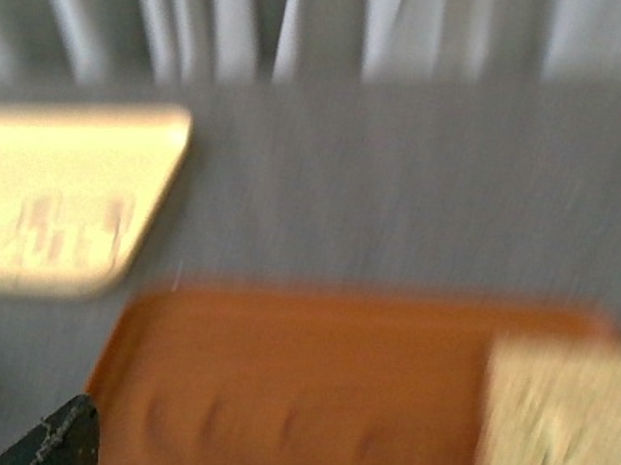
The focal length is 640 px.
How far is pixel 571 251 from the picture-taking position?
500 mm

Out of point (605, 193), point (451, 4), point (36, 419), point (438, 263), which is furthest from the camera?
point (451, 4)

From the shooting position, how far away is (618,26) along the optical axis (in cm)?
61.2

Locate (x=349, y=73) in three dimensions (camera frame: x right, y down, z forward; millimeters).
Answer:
(41, -165, 678)

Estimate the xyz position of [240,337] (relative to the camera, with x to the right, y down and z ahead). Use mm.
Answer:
(-47, 71, 431)

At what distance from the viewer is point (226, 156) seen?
63.7 cm

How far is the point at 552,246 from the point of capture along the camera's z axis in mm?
507

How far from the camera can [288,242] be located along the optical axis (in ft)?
1.73

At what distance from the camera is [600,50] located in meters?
0.63

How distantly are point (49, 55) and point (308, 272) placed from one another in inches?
17.01

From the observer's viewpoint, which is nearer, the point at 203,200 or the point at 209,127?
the point at 203,200

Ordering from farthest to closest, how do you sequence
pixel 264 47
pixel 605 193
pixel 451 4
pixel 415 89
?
1. pixel 415 89
2. pixel 264 47
3. pixel 451 4
4. pixel 605 193

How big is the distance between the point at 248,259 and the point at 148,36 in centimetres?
31.2

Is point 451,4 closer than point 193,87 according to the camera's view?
Yes

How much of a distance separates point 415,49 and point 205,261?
1.016 feet

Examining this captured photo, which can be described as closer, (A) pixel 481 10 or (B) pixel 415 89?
(A) pixel 481 10

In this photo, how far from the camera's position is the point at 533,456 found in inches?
12.40

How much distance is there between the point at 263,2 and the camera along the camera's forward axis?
0.65 metres

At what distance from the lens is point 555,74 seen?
64.4 cm

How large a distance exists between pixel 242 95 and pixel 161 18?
113 millimetres

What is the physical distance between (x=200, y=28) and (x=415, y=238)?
0.32 m

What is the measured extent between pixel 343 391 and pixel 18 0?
55.5 centimetres

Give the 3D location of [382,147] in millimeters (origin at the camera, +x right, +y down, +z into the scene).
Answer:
(72, -85, 649)
